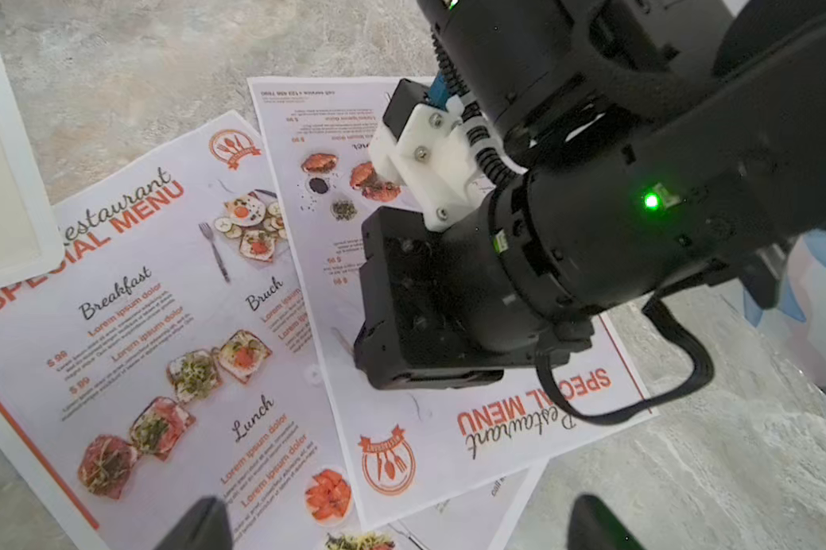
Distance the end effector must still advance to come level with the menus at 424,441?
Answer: 149 millimeters
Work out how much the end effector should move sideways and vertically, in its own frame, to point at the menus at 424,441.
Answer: 13 millimeters right; 151 millimeters down
